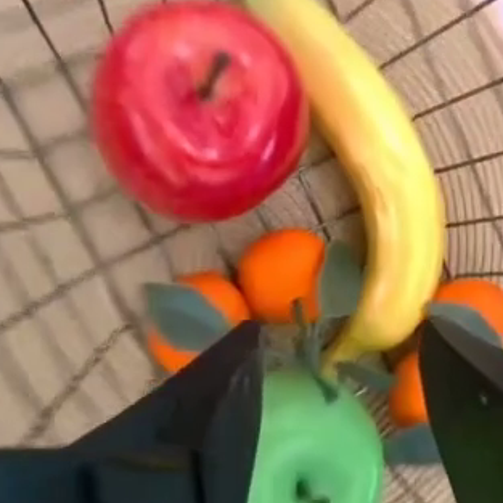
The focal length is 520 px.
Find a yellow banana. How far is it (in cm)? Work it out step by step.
Position in the image: (375, 169)
Edge pixels: (319, 0), (398, 344)
Size in pixels = √((398 - 319)² + (344 - 0)²) = 353 px
Physical size ≈ 14.8 cm
Depth = focal length · physical size / size in pixels = 520 · 14.8 / 353 = 21.8 cm
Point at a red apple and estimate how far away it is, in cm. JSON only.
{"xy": [198, 108], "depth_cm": 16.7}
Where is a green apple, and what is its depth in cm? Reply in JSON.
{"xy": [310, 458], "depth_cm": 19.0}
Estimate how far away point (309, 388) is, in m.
0.203
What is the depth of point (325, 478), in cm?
19.1
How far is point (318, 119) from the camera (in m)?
0.216
